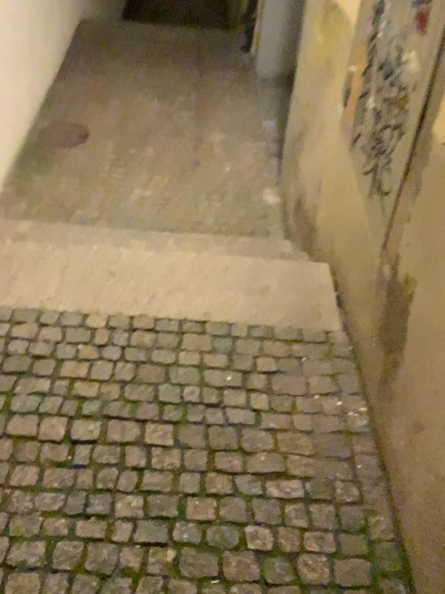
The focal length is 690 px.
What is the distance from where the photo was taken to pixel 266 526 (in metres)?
1.46

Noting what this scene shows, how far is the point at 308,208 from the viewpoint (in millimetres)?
2765

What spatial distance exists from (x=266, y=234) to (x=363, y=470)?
178cm

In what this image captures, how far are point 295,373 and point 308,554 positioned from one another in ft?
1.71

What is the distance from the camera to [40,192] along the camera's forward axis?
3.39 meters

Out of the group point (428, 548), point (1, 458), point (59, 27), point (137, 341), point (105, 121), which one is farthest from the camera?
point (59, 27)

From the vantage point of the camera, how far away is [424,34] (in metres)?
1.41

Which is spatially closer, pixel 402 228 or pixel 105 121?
pixel 402 228

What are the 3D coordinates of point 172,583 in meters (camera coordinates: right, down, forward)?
(-0.09, 0.54, 1.34)

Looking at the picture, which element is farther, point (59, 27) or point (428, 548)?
point (59, 27)

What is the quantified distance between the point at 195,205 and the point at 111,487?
2.11 metres

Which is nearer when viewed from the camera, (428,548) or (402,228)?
(428,548)

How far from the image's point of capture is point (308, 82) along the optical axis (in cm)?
285

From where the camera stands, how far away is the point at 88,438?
63.1 inches

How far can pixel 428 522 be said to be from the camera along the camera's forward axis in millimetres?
1318

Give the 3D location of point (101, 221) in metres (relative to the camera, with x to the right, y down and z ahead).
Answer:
(-0.57, -0.35, 3.20)

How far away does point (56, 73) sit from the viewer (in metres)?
4.53

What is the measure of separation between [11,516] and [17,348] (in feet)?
1.72

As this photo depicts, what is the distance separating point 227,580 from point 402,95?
3.53 ft

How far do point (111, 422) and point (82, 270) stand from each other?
648 millimetres

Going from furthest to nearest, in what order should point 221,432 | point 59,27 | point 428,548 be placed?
point 59,27
point 221,432
point 428,548

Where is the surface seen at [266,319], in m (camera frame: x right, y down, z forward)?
(0.13, 0.06, 2.01)

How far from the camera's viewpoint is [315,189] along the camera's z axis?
268 centimetres
